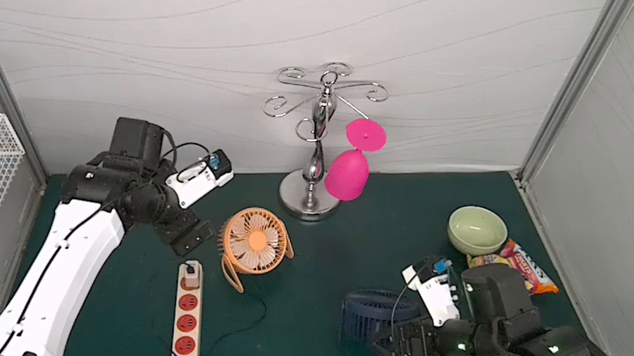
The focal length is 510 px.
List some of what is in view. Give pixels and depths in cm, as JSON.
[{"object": "green ceramic bowl", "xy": [474, 230], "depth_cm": 109.2}, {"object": "navy blue desk fan", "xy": [362, 310], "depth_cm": 88.9}, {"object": "chrome cup holder stand", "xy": [306, 195], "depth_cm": 119.0}, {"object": "pink plastic goblet", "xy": [347, 179], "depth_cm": 101.7}]
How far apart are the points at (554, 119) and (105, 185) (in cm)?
100.5
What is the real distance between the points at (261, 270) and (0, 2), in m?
0.695
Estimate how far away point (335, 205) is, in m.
1.173
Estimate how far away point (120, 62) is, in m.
1.039
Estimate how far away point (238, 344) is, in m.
0.965
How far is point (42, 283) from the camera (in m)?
0.492
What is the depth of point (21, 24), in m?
0.967
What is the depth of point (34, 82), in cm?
107.6
